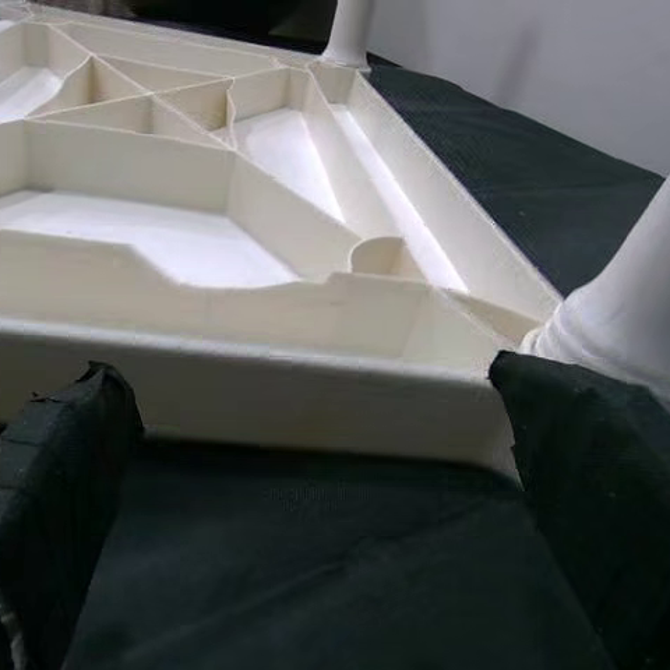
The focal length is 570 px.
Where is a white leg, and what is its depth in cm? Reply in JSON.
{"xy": [348, 45], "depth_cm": 49.3}
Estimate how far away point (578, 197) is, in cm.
42.5
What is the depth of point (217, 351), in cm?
12.7
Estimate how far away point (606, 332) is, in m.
0.132
